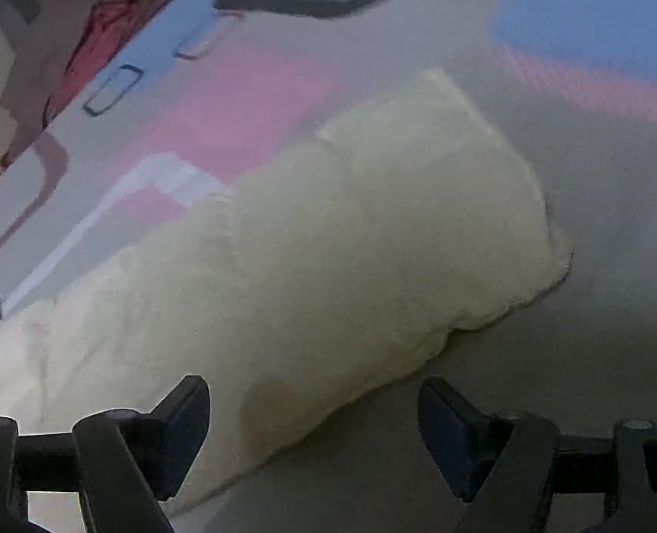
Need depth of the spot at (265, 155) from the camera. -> Approximately 0.30m.
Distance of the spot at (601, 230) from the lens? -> Depth: 0.18m.
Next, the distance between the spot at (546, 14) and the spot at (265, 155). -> 0.17m
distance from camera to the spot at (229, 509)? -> Approximately 0.18m.
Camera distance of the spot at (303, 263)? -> It's 0.22m away.
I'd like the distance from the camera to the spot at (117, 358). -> Somewhere near 0.24m.
